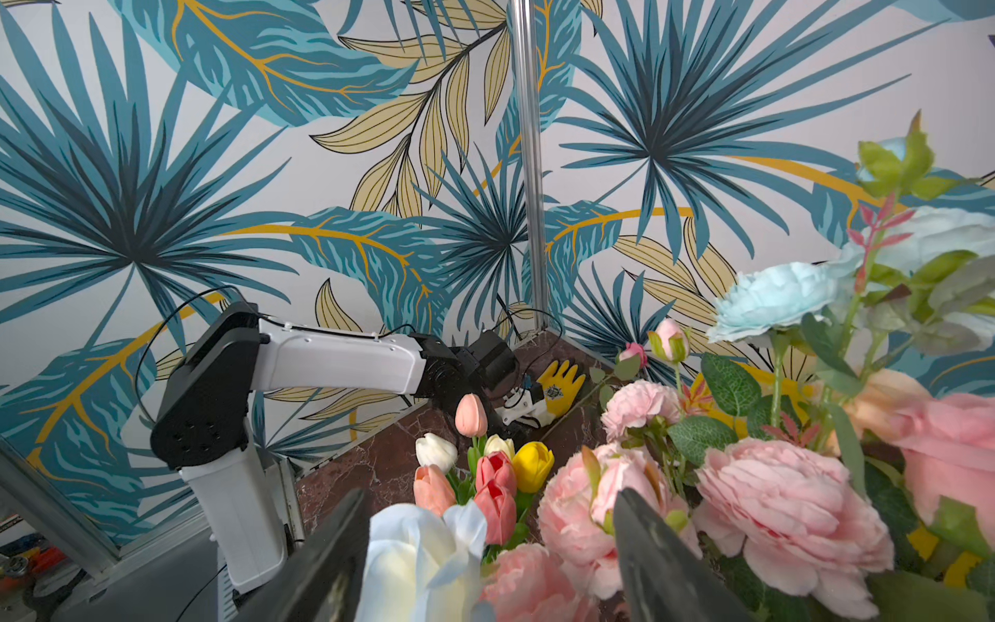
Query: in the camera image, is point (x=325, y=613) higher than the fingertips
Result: no
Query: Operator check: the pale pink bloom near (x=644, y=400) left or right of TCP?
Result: right
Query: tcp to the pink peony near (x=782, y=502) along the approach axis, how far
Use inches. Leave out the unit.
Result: 1.9
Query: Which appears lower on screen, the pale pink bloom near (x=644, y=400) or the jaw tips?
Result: the jaw tips
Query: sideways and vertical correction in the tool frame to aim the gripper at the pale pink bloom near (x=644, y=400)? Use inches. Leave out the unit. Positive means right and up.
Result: +4.8, -4.0
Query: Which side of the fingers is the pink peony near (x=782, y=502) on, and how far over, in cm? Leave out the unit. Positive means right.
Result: +13.7
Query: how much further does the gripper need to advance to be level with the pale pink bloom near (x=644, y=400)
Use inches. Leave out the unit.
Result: 6.3
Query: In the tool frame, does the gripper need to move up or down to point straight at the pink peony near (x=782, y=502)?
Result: down
